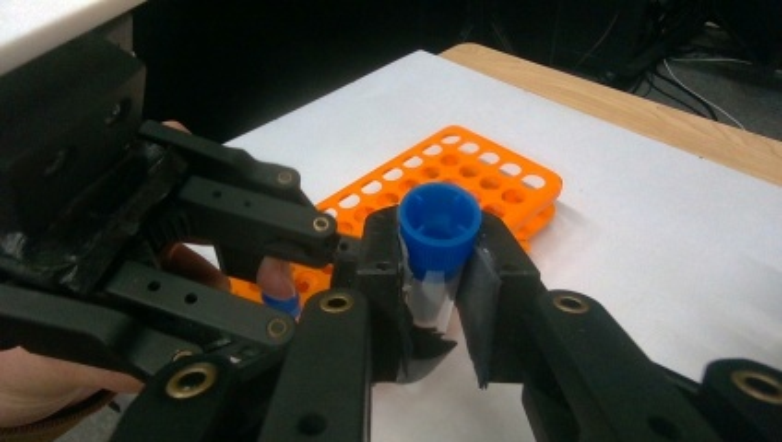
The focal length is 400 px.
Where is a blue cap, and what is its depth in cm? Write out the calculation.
Pixel: (441, 216)
Edges: (437, 182), (443, 270)
Size in the image = √((443 - 437)² + (270 - 182)²) = 88 px
Actual size ≈ 2.1 cm
Depth = focal length × actual size / size in the image = 400 × 2.1 / 88 = 9.5 cm
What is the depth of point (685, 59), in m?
1.639
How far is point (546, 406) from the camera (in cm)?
6.6
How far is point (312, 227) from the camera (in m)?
0.127
